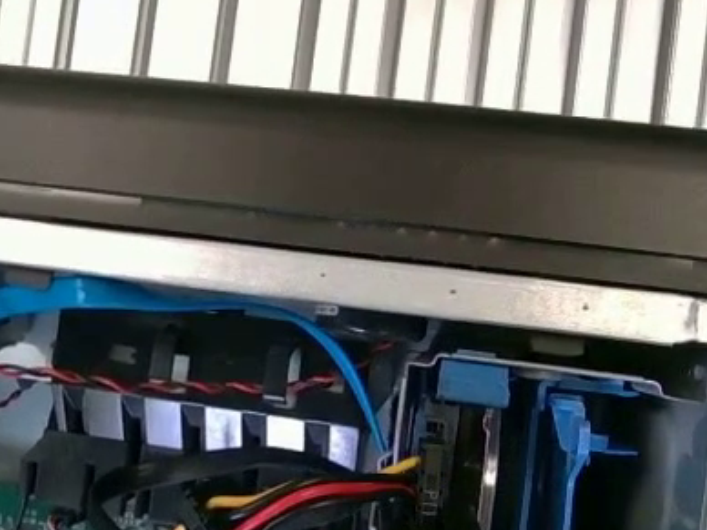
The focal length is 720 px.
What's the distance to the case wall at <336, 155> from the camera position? 0.159 meters
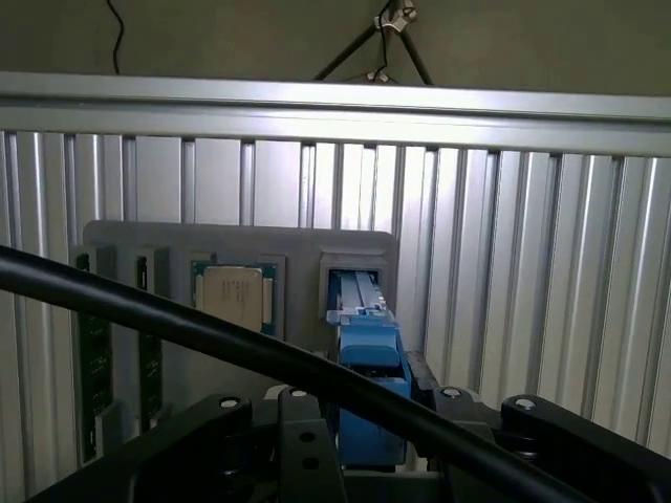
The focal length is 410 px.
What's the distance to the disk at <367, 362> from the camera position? 0.116 meters
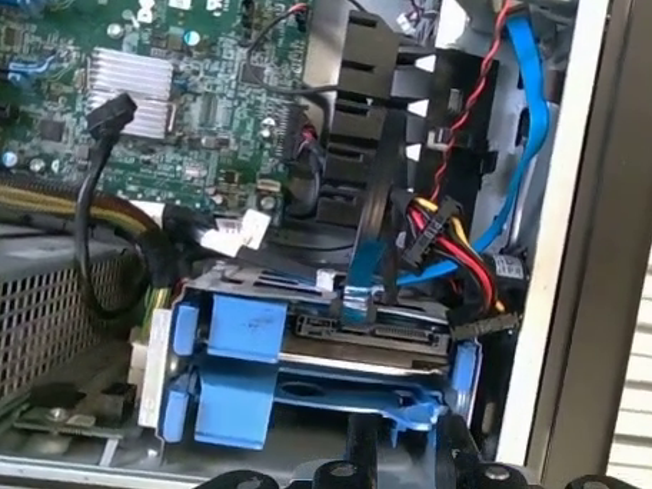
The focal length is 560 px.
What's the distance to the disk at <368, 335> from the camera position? 0.216 meters
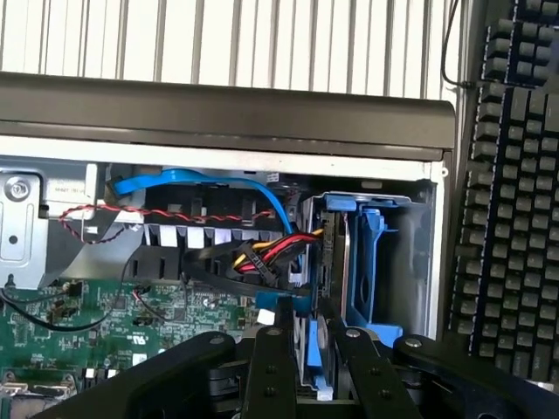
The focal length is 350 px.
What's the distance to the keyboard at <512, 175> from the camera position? 0.330 meters
